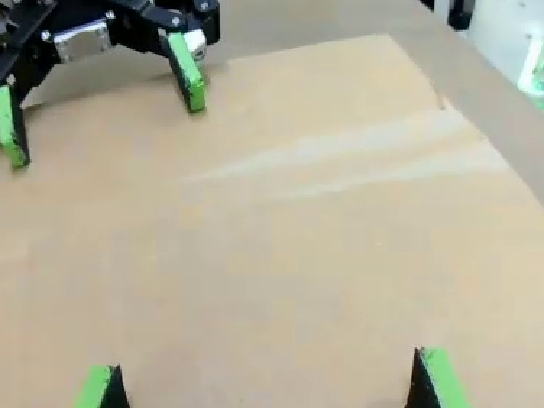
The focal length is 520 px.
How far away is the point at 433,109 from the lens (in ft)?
0.815

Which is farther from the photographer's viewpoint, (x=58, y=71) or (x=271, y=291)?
(x=58, y=71)

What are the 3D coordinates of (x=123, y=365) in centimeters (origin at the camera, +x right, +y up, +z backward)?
(-4.5, -4.9, -15.1)

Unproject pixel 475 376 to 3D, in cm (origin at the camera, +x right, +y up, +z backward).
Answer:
(6.1, -5.0, -14.2)

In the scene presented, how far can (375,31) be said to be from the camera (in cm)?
53.7

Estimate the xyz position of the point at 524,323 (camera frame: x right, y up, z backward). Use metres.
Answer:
(0.082, -0.038, -0.153)

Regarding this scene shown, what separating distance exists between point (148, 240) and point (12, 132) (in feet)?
0.311

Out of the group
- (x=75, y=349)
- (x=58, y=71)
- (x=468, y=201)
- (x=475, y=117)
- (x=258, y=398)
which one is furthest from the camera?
(x=58, y=71)

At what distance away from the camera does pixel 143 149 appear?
9.38 inches

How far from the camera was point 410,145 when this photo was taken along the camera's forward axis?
229mm

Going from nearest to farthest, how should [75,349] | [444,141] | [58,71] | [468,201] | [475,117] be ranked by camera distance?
[75,349] < [468,201] < [444,141] < [475,117] < [58,71]

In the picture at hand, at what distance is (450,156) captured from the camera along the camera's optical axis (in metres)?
0.222

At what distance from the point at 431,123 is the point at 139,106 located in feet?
0.483

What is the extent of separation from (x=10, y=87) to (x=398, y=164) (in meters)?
0.190

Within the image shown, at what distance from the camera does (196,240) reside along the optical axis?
0.196 metres

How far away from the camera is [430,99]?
0.255m

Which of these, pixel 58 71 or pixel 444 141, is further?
pixel 58 71

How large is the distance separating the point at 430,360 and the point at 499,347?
0.038 metres

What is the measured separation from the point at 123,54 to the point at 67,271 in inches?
15.98

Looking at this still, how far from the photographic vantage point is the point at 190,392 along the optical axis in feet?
0.470

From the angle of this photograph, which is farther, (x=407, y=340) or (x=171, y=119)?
(x=171, y=119)

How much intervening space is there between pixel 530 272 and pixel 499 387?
0.046 metres

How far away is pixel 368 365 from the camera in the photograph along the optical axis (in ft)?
0.483
